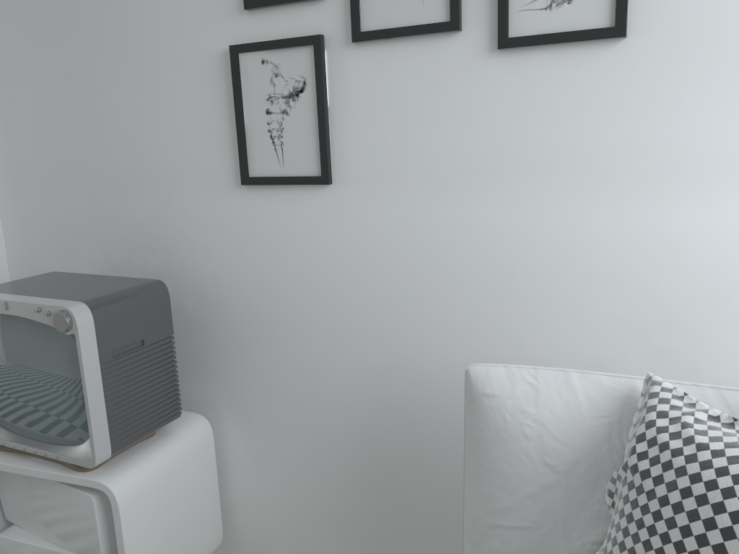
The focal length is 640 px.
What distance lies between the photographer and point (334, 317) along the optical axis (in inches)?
57.4

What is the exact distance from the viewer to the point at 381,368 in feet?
4.70

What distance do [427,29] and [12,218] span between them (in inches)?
53.7

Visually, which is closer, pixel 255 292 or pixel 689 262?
pixel 689 262

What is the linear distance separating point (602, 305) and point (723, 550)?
1.87ft

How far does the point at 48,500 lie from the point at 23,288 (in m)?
0.48

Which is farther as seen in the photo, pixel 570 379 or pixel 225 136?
pixel 225 136

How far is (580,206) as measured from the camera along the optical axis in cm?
118

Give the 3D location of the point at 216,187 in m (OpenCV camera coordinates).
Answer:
(-0.37, -0.21, 1.53)

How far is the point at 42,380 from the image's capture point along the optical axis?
4.45 feet

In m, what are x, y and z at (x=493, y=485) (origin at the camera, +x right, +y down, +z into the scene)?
(0.20, 0.34, 1.04)

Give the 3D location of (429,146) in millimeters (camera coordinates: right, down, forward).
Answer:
(120, -260, 1276)

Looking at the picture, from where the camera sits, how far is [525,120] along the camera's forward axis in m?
1.19

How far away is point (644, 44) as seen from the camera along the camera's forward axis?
1075mm

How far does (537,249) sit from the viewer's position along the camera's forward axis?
1226 mm

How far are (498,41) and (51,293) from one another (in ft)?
3.45

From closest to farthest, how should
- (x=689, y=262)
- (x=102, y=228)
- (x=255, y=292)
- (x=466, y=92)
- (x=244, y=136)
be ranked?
(x=689, y=262), (x=466, y=92), (x=244, y=136), (x=255, y=292), (x=102, y=228)

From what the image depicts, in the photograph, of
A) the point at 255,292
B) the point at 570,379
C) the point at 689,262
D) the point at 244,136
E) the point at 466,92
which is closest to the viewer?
the point at 570,379

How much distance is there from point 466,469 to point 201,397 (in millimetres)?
845

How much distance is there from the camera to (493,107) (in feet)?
3.96

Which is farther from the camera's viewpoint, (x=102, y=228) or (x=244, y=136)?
(x=102, y=228)

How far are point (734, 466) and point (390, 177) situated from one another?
822 millimetres

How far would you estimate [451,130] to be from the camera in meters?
1.25
